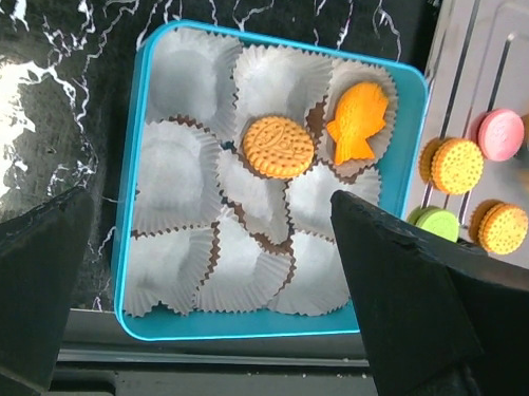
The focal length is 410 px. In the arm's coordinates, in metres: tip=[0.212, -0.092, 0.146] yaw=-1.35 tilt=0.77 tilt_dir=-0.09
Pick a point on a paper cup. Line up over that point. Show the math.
Paper cup: at (181, 180)
Where the gripper would land: (161, 150)
Gap right in the picture ≈ 0.012 m
Gap up in the picture ≈ -0.019 m
Picture right, in the arm's axes = (cos(yaw), sin(yaw)) = (cos(-1.35), sin(-1.35)) = (0.219, -0.976)
Picture up, in the arm's axes = (-sin(yaw), cos(yaw)) = (0.976, 0.219)
Move = gap right × picture right + gap up × picture up = 0.012 × (0.219, -0.976) + (-0.019) × (0.976, 0.219) = (-0.016, -0.016) m
Target = tip + move = (0.212, -0.092) + (-0.016, -0.016) = (0.196, -0.108) m
Length of the move = √((-0.016)² + (-0.016)²) = 0.023 m
Lined up already (within 0.02 m)? 0.023 ≥ 0.02, so no
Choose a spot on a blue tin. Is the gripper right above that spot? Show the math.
Blue tin: at (413, 153)
Where the gripper would land: (161, 150)
Gap right in the picture ≈ 0.163 m
Gap up in the picture ≈ -0.002 m
Picture right, in the arm's axes = (cos(yaw), sin(yaw)) = (cos(-1.35), sin(-1.35)) = (0.219, -0.976)
Picture up, in the arm's axes = (-sin(yaw), cos(yaw)) = (0.976, 0.219)
Move = gap right × picture right + gap up × picture up = 0.163 × (0.219, -0.976) + (-0.002) × (0.976, 0.219) = (0.034, -0.160) m
Target = tip + move = (0.212, -0.092) + (0.034, -0.160) = (0.246, -0.252) m
Length of the move = √(0.034² + (-0.160)²) = 0.164 m
Lined up (within 0.02 m)? 0.164 ≥ 0.02, so no
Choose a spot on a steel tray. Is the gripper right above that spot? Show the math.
Steel tray: at (503, 16)
Where the gripper would land: (161, 150)
Gap right in the picture ≈ 0.292 m
Gap up in the picture ≈ 0.104 m
Picture right, in the arm's axes = (cos(yaw), sin(yaw)) = (cos(-1.35), sin(-1.35)) = (0.219, -0.976)
Picture up, in the arm's axes = (-sin(yaw), cos(yaw)) = (0.976, 0.219)
Move = gap right × picture right + gap up × picture up = 0.292 × (0.219, -0.976) + 0.104 × (0.976, 0.219) = (0.165, -0.262) m
Target = tip + move = (0.212, -0.092) + (0.165, -0.262) = (0.377, -0.354) m
Length of the move = √(0.165² + (-0.262)²) = 0.310 m
Lined up (within 0.02 m)? 0.310 ≥ 0.02, so no
